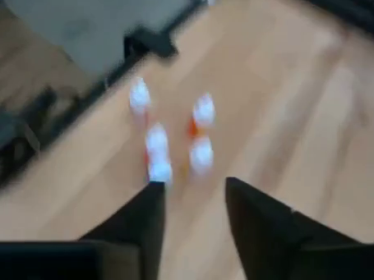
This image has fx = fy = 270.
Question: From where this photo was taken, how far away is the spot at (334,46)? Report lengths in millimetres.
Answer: 367 millimetres

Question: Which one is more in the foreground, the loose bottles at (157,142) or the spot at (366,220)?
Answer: the loose bottles at (157,142)

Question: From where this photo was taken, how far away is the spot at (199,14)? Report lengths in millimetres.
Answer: 342 millimetres

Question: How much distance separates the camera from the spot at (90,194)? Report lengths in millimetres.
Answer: 212 millimetres

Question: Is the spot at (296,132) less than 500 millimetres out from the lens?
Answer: yes

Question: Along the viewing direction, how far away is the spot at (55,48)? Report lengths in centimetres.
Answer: 59 centimetres

